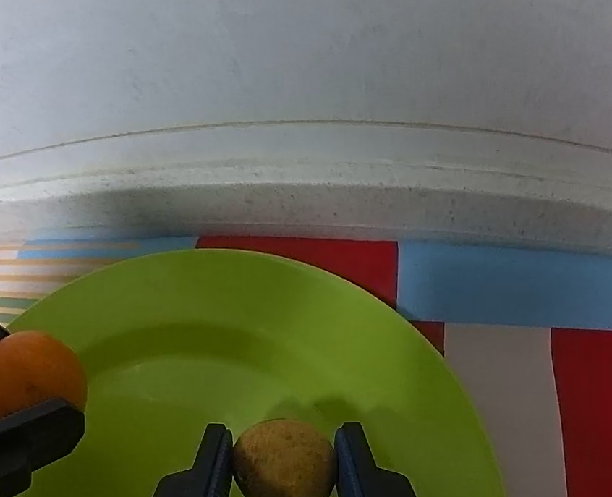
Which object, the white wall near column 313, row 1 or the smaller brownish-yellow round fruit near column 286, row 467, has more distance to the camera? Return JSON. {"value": "white wall"}
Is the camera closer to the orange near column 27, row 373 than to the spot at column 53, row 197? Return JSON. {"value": true}
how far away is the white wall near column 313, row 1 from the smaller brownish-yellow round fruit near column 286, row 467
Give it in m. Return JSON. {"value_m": 0.144}
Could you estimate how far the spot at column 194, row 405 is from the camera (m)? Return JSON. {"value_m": 0.149}
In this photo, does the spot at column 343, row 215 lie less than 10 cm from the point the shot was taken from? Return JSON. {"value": false}
